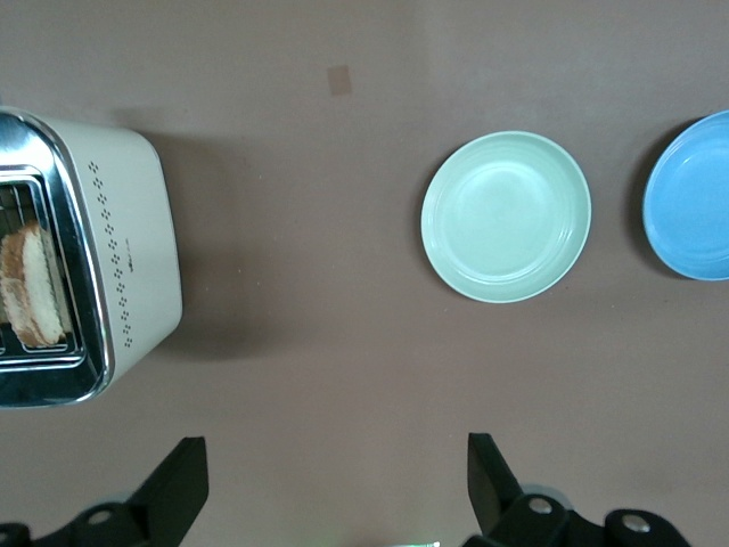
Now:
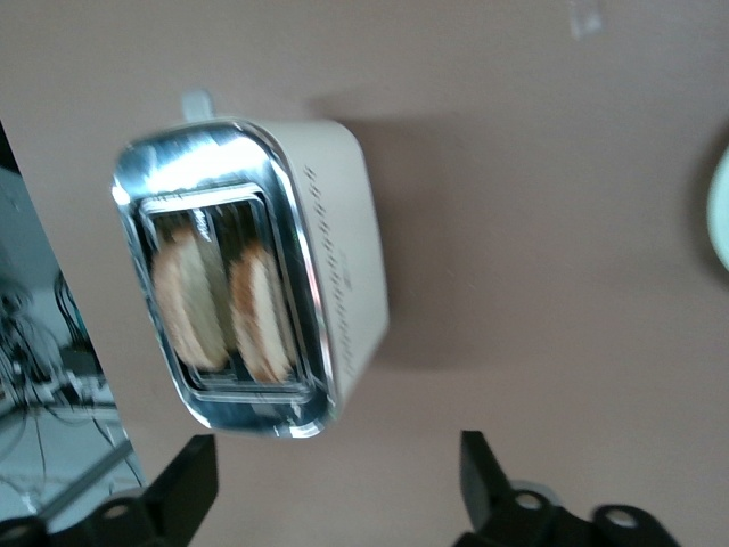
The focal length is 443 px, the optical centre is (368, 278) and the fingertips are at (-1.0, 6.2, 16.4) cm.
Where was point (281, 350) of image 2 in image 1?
[53, 317]
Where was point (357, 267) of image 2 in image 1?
[143, 254]
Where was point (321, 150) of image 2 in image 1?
[111, 151]
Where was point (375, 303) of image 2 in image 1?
[166, 292]
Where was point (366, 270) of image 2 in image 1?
[156, 260]
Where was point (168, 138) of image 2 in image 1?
out of view
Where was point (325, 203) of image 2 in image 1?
[107, 193]
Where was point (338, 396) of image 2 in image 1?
[112, 364]
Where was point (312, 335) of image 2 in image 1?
[88, 307]
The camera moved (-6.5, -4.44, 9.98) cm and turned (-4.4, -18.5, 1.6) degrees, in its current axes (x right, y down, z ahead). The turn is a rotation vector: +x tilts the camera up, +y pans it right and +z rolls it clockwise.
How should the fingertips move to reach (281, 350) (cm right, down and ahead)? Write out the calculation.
Match in image 1: (53, 317)
Lens distortion: small
Without the rotation = (53, 317) rotated by (4.4, 18.5, -1.6) degrees = (235, 285)
Shift in y = 285 − 350 = -65 px
Pixels from centre = 285 − 278 = 7 px
Depth = (focal length × move down − pixels from centre × move ahead) ÷ shift = (443 × (-4.44) − 7 × 9.98) ÷ (-65) = (-1966.92 − 69.86) ÷ (-65) = -2036.78 ÷ (-65) = 31.3 cm
Right of the camera = (x − centre x) × depth ÷ focal length = (281 − 368) × 31.3 ÷ 443 = -6.1 cm
Down from the camera = (y − centre y) × depth ÷ focal length = (350 − 278) × 31.3 ÷ 443 = 5.1 cm
Offset = (right, down, depth) − fingertips = (-6.1, 5.1, 31.3) − (-1.0, 6.2, 16.4) = (-5.1, -1.1, 14.9) cm
Between the fingers? no
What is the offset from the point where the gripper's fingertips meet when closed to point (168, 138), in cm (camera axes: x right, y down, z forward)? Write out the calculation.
Match in image 1: out of view, so can't triangulate
Estimated depth ≈ 29.8 cm
Right of the camera ≈ -13.6 cm
Down from the camera ≈ -9.5 cm
Offset = (right, down, depth) − fingertips = (-13.6, -9.5, 29.8) − (-1.0, 6.2, 16.4) = (-12.6, -15.7, 13.4) cm
Between the fingers? no
